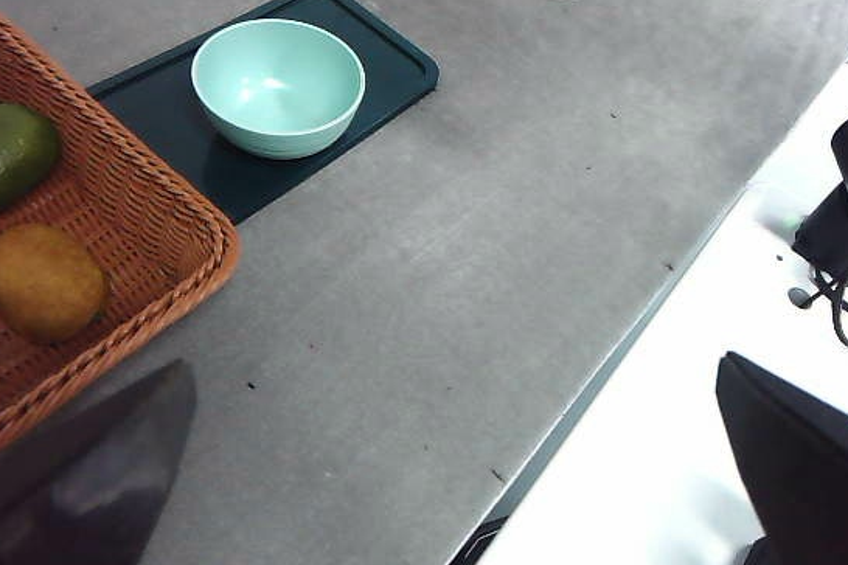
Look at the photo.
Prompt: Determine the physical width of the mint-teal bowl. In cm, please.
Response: 12

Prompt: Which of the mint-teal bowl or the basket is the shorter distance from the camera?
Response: basket

